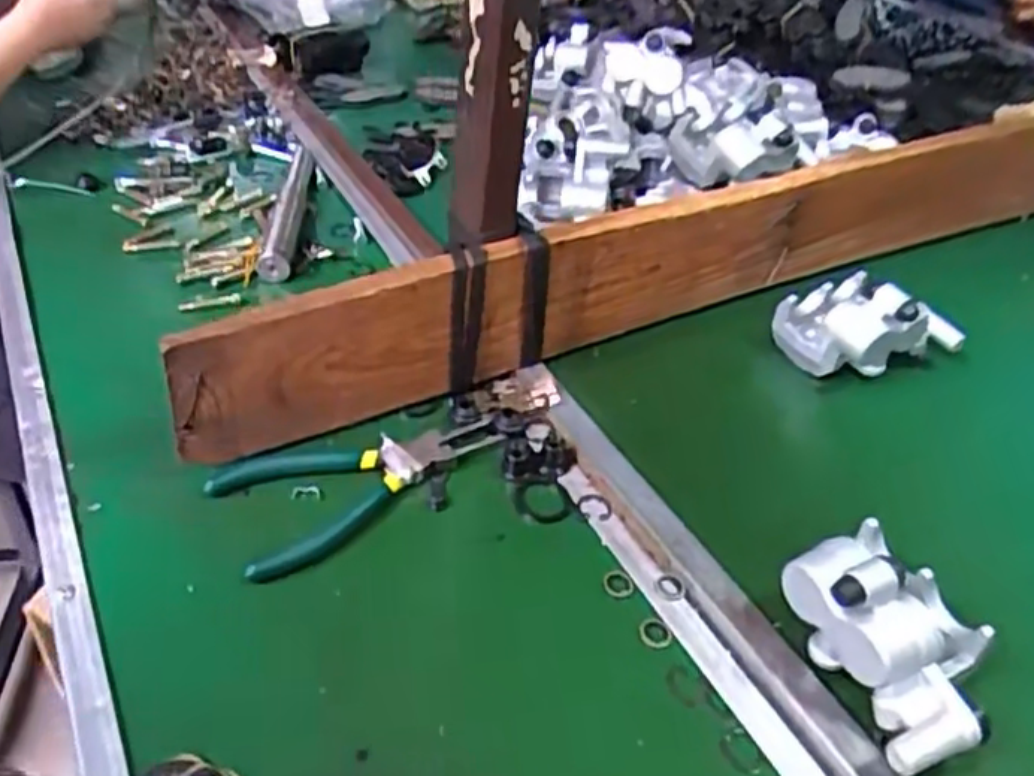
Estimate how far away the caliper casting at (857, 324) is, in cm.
59.5
